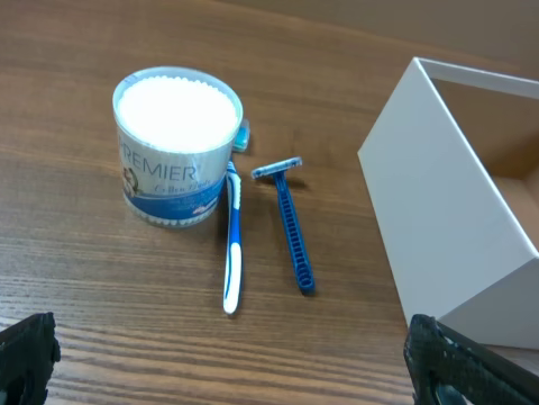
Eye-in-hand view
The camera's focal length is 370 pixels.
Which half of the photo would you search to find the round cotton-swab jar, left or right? left
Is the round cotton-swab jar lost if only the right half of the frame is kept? yes
